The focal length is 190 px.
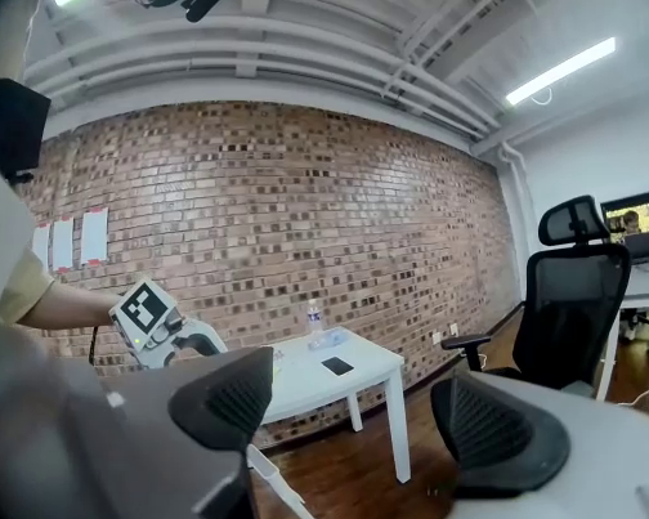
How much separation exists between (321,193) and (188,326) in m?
1.108

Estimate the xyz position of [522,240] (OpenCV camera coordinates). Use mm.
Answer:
(2915, -296, 2005)

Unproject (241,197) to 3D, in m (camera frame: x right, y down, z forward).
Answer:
(-0.486, -0.353, 1.082)

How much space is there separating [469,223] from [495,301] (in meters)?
1.038

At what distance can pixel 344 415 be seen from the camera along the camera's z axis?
3.571ft

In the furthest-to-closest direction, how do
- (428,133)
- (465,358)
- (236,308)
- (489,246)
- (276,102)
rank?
1. (489,246)
2. (428,133)
3. (465,358)
4. (276,102)
5. (236,308)

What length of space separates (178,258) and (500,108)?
3761mm

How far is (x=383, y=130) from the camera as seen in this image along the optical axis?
1.481 metres

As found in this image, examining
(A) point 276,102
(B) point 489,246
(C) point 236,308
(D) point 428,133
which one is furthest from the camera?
(B) point 489,246

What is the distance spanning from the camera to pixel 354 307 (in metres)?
1.216

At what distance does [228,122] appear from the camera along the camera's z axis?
1090 millimetres

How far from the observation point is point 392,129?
59.96 inches

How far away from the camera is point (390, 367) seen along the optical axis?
23.55 inches

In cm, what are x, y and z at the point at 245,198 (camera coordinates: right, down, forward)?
(-46.4, -34.6, 108.7)

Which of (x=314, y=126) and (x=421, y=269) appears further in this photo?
(x=421, y=269)

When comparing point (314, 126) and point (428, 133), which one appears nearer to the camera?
point (314, 126)

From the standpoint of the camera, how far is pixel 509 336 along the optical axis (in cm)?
151.3

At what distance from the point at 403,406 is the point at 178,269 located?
1240 mm

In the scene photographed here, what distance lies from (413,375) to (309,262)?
3.951 ft

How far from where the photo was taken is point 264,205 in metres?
1.118

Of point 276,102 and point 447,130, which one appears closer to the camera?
point 276,102

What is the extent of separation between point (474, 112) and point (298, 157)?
204.1 cm

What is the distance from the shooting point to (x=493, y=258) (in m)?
1.844
